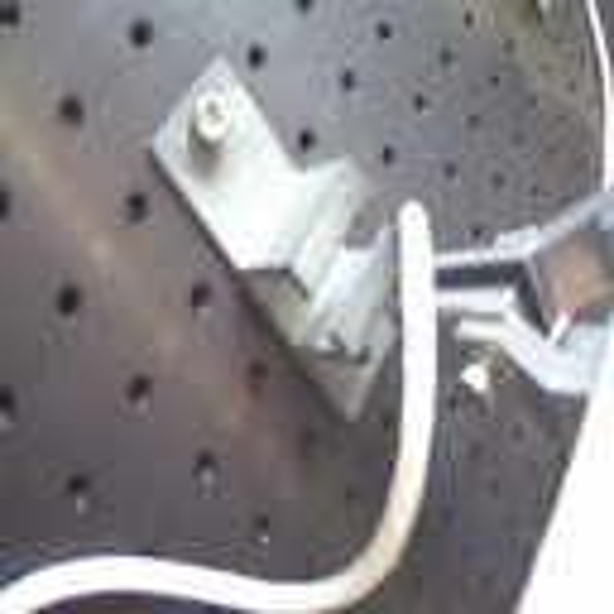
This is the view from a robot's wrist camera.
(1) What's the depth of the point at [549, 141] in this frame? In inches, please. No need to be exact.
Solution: It's roughly 9 in from the lens.
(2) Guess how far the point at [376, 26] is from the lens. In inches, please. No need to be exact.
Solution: Somewhere near 6 in.
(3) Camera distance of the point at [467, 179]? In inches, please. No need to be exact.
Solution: Around 8 in.
